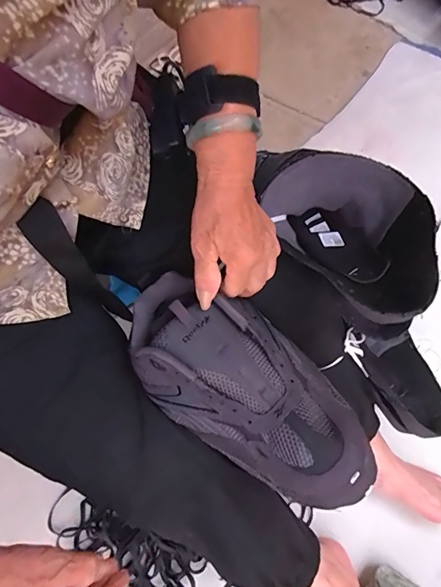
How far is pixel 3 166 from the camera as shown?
235mm

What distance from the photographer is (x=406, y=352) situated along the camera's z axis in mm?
659

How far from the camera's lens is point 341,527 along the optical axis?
2.130 ft

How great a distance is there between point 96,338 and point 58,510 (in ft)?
1.249

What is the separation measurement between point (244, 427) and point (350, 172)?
12.71 inches

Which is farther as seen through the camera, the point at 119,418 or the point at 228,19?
the point at 119,418

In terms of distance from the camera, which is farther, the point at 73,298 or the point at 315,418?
the point at 73,298

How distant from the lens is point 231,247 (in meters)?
0.343

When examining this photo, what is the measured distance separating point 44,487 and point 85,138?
544 millimetres

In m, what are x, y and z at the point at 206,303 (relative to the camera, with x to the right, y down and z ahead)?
(-0.013, 0.009, 0.360)

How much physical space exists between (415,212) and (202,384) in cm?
29.0

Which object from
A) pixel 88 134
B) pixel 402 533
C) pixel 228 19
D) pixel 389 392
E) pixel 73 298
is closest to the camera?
pixel 228 19

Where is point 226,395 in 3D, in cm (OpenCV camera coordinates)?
(0.5, 8.7, 34.9)

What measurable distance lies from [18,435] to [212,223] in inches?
9.98

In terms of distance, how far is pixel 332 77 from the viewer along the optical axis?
1.129 metres

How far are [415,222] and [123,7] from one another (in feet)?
1.082

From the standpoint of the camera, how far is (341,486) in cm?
34.8

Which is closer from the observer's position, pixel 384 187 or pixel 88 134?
pixel 88 134

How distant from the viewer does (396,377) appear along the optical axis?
0.619 m

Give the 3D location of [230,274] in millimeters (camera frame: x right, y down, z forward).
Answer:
(8, -17, 360)

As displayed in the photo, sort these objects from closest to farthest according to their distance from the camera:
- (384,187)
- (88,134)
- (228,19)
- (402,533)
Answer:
(228,19) < (88,134) < (384,187) < (402,533)

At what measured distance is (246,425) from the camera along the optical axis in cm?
35.5

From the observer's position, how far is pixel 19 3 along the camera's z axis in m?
0.201
